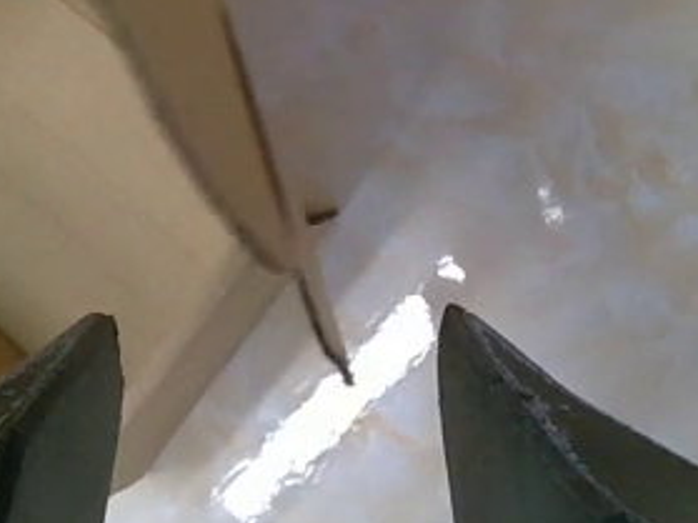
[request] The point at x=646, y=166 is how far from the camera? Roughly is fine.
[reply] That's 9 in.
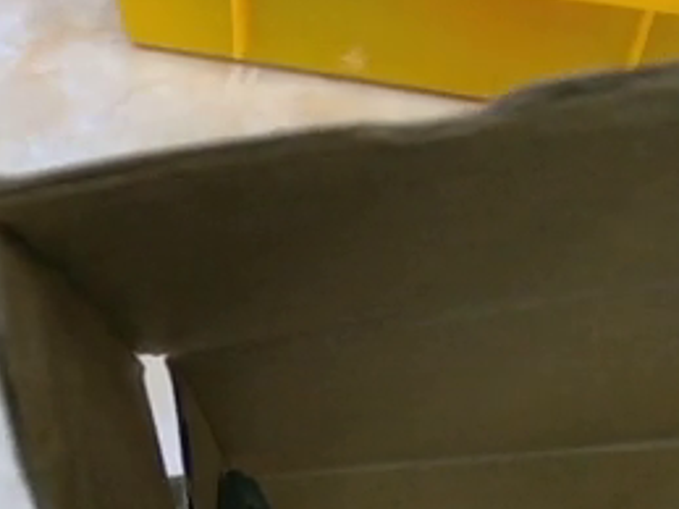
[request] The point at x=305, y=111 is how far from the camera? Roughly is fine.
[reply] That's 14 in.
